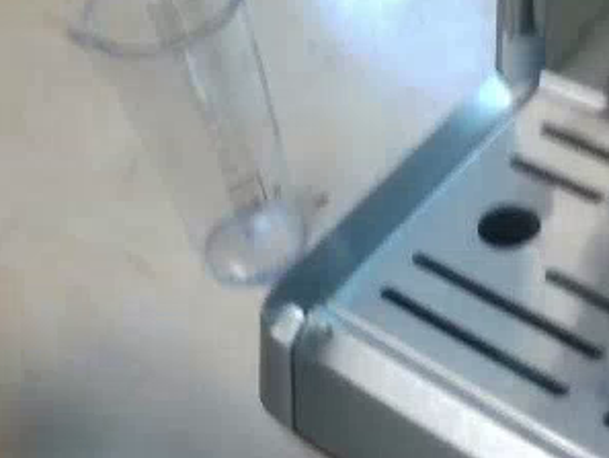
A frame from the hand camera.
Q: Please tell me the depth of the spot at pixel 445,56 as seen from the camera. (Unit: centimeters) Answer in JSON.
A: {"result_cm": 52.6}
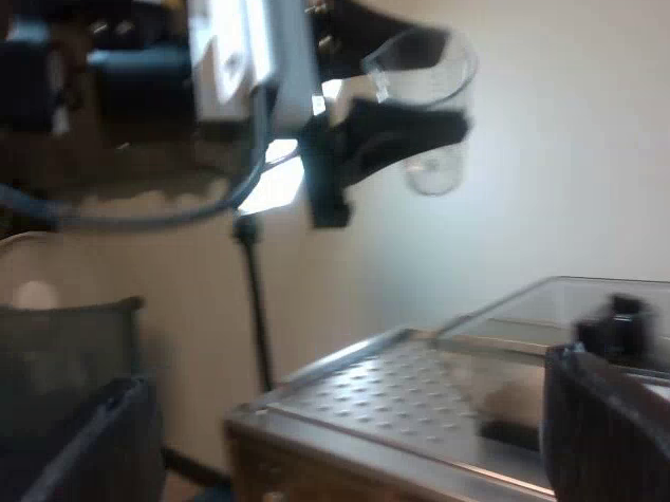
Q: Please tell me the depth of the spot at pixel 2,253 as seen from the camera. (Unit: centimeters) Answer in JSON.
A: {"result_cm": 167.8}
